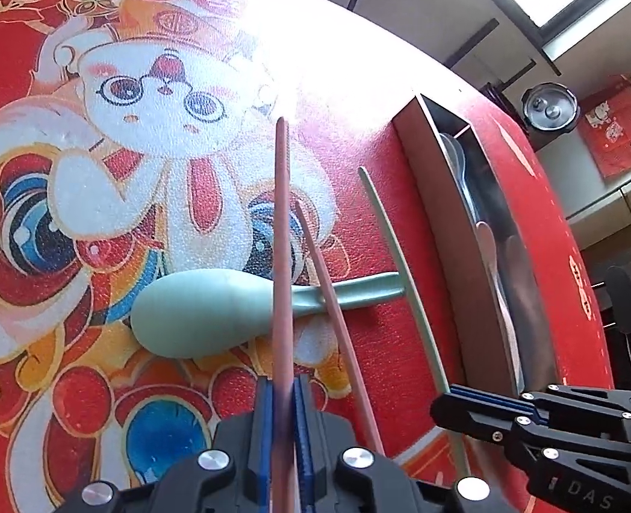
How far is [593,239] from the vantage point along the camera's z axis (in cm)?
172.3

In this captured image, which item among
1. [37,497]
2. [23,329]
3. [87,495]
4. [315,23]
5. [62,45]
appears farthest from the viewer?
[315,23]

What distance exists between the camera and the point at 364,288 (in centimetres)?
20.5

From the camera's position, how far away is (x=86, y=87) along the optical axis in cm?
17.4

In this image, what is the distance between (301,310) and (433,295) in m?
0.117

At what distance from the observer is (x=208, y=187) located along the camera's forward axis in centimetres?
18.9

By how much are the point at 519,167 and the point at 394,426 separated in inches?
21.45

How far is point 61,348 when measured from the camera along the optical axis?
0.381 ft

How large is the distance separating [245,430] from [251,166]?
160mm

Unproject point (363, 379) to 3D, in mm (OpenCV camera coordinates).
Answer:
(26, 65, 190)

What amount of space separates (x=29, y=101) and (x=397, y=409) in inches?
10.76

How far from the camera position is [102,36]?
0.197 m

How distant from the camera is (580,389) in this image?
0.168 m

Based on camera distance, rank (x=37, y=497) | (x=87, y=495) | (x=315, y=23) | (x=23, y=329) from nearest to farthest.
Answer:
(x=87, y=495)
(x=37, y=497)
(x=23, y=329)
(x=315, y=23)

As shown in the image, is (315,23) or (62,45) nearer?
(62,45)

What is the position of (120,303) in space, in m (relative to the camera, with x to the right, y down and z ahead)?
(-0.081, 0.018, 0.138)

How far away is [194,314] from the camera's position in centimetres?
13.8

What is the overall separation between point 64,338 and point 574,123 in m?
1.743

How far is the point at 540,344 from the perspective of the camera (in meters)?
0.267

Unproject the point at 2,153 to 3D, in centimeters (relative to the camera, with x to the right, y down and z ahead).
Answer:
(-15.1, -5.7, 13.0)

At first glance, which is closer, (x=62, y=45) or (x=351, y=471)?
(x=351, y=471)

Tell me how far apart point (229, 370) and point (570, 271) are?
1.929 ft

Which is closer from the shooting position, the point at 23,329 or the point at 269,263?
the point at 23,329
